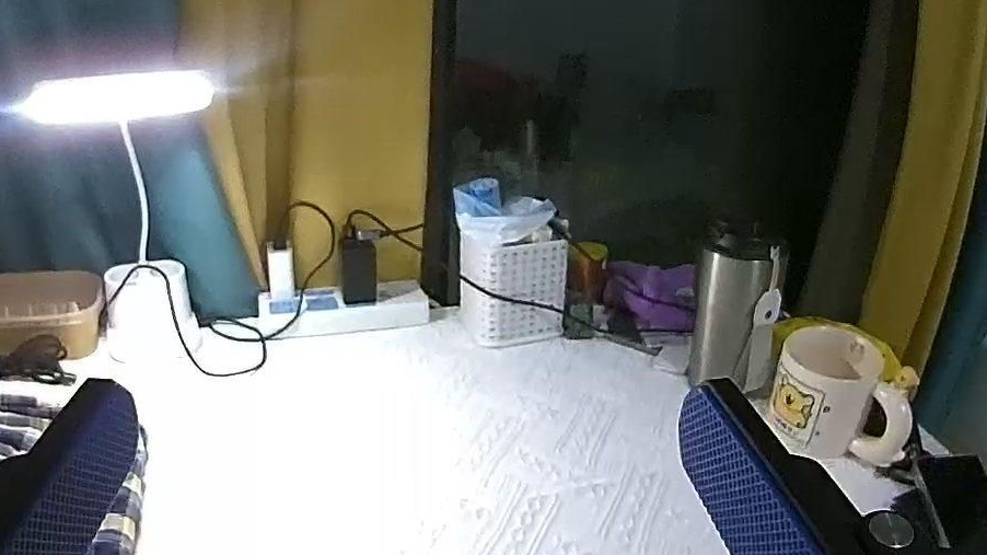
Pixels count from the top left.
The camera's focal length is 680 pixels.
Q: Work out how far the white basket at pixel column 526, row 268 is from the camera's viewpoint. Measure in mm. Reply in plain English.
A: In camera coordinates, the white basket at pixel column 526, row 268 has a depth of 680 mm.
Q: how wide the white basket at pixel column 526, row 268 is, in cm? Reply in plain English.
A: From the image, the width of the white basket at pixel column 526, row 268 is estimated at 11.0 cm.
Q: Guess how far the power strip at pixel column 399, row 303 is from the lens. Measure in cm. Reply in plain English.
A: Looking through the camera, the power strip at pixel column 399, row 303 is about 74.6 cm away.
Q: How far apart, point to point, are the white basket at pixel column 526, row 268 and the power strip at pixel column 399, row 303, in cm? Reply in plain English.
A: Measured in 3D, the distance from the white basket at pixel column 526, row 268 to the power strip at pixel column 399, row 303 is 15.3 cm.
